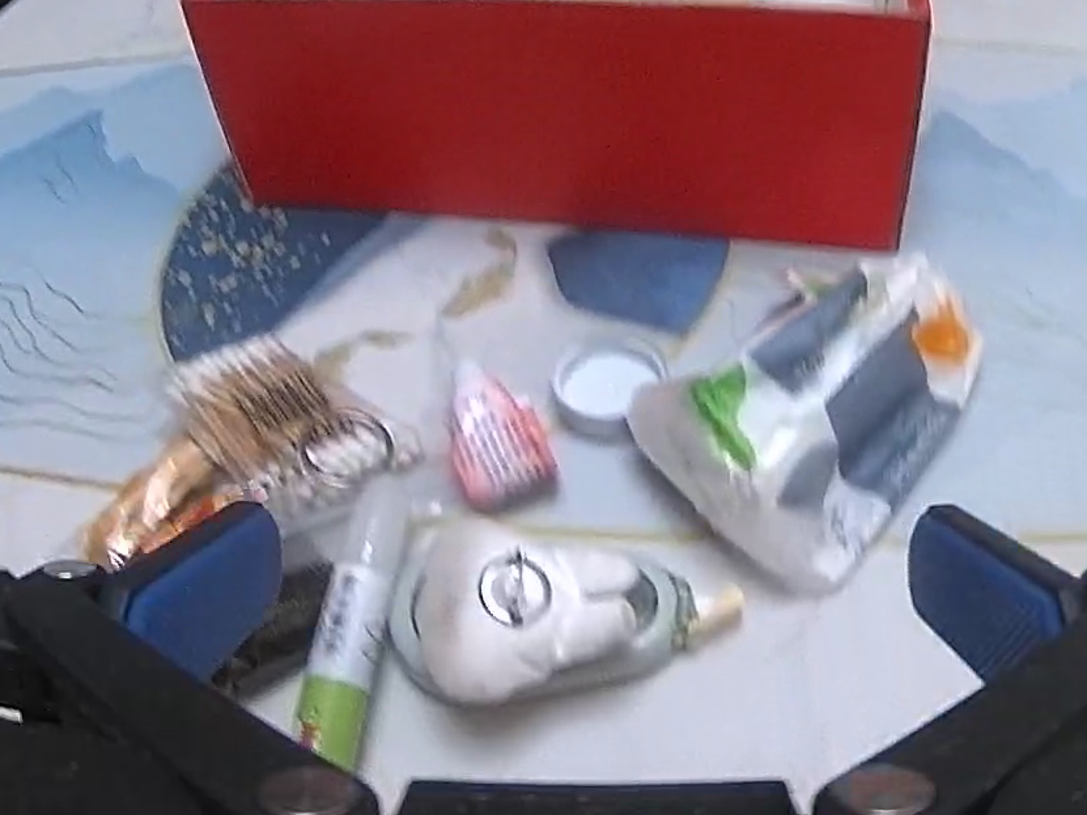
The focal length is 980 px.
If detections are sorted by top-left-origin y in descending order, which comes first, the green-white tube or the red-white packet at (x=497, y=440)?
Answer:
The green-white tube
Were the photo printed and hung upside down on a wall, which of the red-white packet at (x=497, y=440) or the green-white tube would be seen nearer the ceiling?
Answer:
The green-white tube
